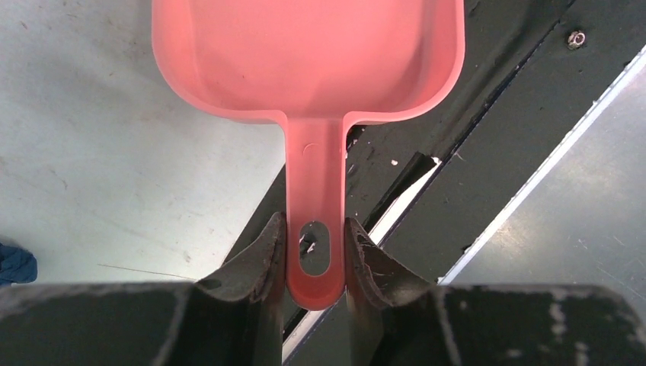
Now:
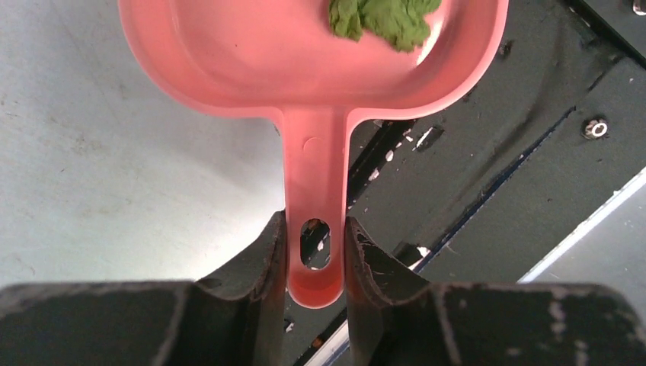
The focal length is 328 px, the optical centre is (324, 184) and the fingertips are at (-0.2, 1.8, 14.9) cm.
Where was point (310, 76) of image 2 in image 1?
out of view
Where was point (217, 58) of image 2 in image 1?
out of view
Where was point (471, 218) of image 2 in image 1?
[478, 125]
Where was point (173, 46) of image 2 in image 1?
out of view
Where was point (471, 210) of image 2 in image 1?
[477, 118]
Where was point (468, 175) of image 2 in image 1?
[472, 86]
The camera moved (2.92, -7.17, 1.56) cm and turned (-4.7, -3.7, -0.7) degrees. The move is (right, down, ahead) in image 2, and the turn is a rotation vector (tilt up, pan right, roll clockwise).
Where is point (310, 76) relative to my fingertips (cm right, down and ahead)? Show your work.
Match in image 1: out of view, so can't triangulate
Estimated depth ≈ 14.7 cm
Right of the camera = (x - centre x) * depth / focal length = (310 - 324) * 14.7 / 328 = -0.6 cm
Down from the camera = (y - centre y) * depth / focal length = (76 - 184) * 14.7 / 328 = -4.8 cm
Offset = (right, down, depth) - fingertips = (-0.6, -4.8, 14.7) - (-0.2, 1.8, 14.9) = (-0.4, -6.6, -0.2) cm
Between the fingers? no
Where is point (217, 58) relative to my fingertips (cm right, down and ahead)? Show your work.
Match in image 1: out of view, so can't triangulate
Estimated depth ≈ 14.4 cm
Right of the camera = (x - centre x) * depth / focal length = (217 - 324) * 14.4 / 328 = -4.7 cm
Down from the camera = (y - centre y) * depth / focal length = (58 - 184) * 14.4 / 328 = -5.5 cm
Offset = (right, down, depth) - fingertips = (-4.7, -5.5, 14.4) - (-0.2, 1.8, 14.9) = (-4.5, -7.3, -0.5) cm
Between the fingers? no
